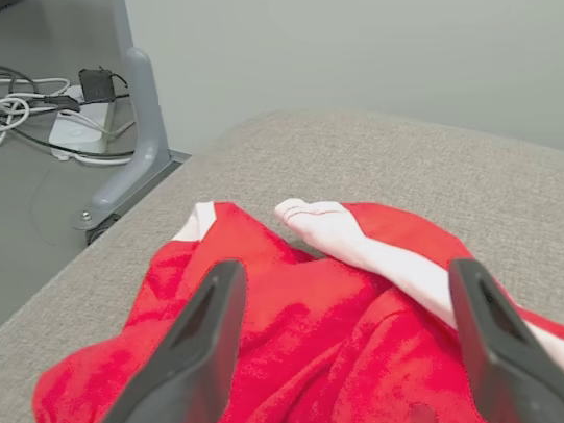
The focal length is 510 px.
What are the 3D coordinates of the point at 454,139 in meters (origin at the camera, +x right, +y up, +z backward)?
(0.118, 0.050, -0.345)

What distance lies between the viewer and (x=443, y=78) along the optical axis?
551mm

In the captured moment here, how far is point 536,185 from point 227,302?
263 mm

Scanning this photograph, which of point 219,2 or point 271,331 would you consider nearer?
point 271,331

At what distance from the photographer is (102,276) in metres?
0.264

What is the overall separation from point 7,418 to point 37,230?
2.252ft

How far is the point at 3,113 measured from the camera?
1073 millimetres

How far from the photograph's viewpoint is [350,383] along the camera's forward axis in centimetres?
14.0

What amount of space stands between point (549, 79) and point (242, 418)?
0.494 metres

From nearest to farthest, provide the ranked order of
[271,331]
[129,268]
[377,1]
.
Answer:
[271,331] < [129,268] < [377,1]

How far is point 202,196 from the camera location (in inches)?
12.12

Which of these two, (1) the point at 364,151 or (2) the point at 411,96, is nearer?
(1) the point at 364,151

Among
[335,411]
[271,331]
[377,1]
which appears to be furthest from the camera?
[377,1]

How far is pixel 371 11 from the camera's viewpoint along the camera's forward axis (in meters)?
0.538

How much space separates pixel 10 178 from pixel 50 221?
154 mm

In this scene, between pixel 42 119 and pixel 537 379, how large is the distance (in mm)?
1137

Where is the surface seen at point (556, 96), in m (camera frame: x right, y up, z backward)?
(0.289, 0.123, -0.510)

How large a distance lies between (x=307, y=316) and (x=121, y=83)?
0.996m

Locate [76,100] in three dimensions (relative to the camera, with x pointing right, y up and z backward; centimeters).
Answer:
(-40.8, 22.2, -108.2)

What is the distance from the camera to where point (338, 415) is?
0.137m

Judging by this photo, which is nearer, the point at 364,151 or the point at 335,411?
the point at 335,411

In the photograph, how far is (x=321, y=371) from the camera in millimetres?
156

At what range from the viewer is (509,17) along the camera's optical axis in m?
0.483
